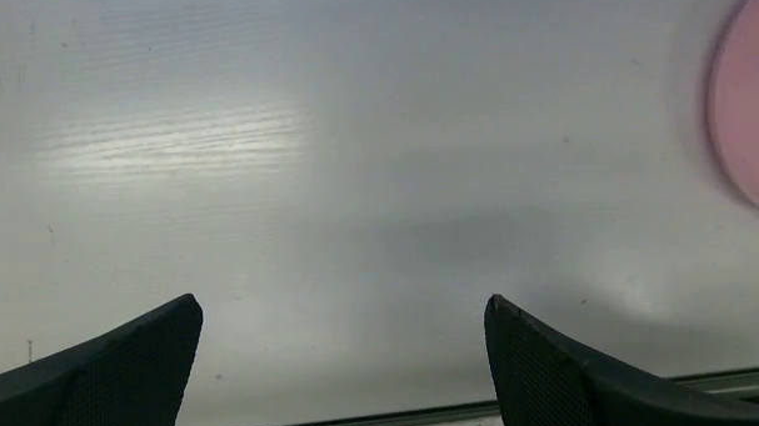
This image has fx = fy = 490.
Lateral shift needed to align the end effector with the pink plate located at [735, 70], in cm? right: 27.5 cm
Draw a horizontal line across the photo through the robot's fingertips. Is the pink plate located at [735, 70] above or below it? above
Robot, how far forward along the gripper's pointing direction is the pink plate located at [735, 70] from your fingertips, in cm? 24.1 cm
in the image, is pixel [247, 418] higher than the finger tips no
